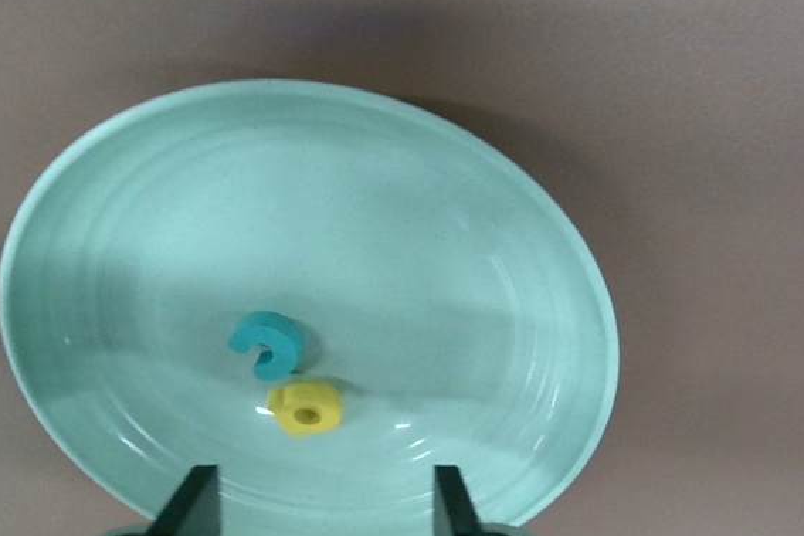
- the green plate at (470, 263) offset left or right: right by 44 mm
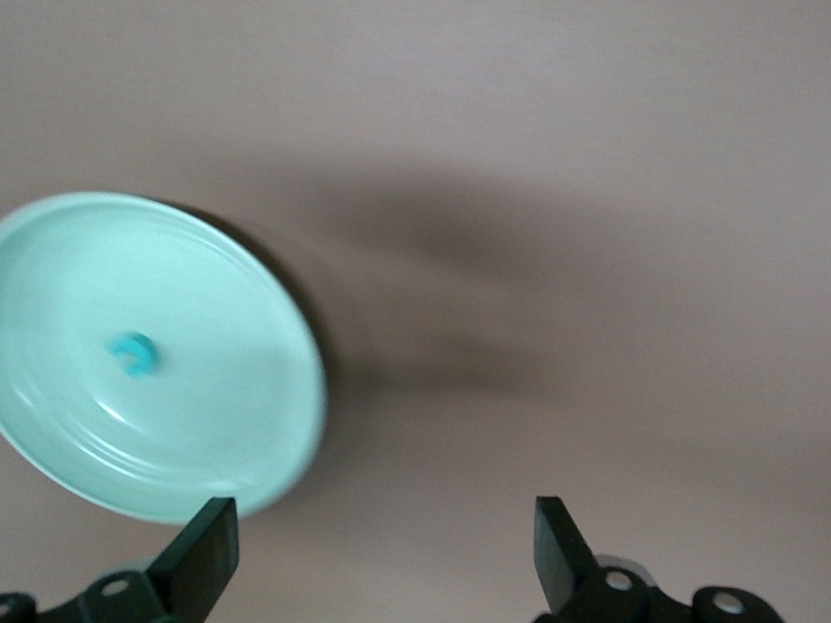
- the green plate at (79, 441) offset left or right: left by 196 mm
